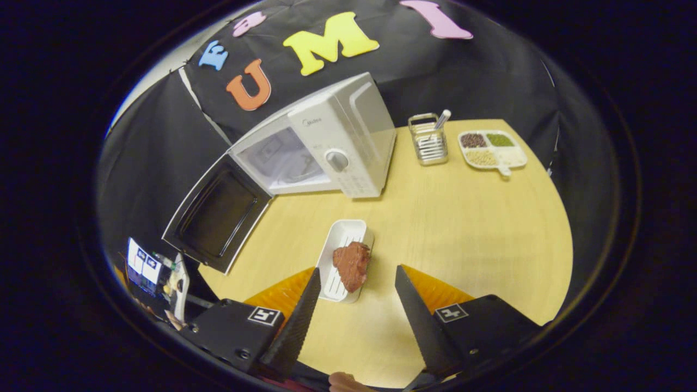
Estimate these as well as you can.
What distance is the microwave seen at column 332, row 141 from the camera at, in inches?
10.6 inches.
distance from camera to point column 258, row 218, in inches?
21.9 inches.
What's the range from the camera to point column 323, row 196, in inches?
18.4 inches.
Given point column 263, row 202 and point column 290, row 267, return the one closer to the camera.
Point column 290, row 267.
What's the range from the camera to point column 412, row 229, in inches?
11.4 inches.
